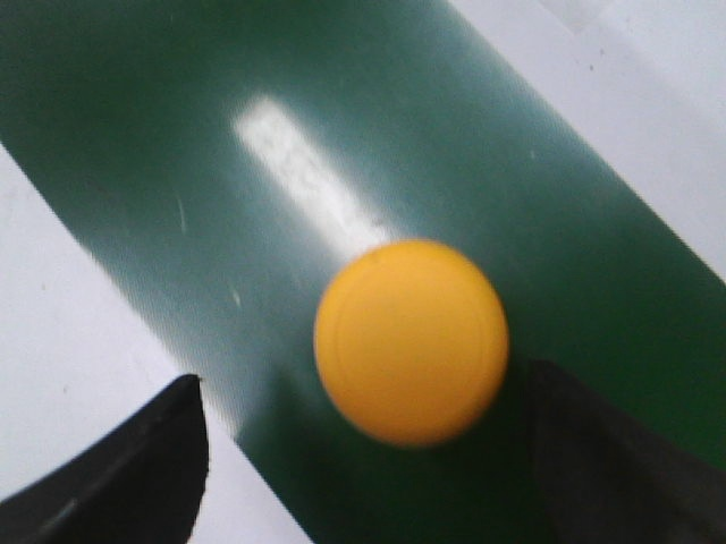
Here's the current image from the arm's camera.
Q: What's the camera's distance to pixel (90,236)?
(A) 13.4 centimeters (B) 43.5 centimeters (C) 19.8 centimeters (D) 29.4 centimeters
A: (C) 19.8 centimeters
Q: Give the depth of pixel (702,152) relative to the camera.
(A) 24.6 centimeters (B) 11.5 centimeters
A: (A) 24.6 centimeters
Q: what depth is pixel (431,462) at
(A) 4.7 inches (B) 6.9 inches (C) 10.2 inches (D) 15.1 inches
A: (B) 6.9 inches
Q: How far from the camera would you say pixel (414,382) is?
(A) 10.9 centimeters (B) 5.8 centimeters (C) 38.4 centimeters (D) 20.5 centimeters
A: (A) 10.9 centimeters
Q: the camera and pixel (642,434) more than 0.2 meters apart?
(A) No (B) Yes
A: (A) No
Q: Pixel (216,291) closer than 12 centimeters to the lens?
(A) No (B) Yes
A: (A) No
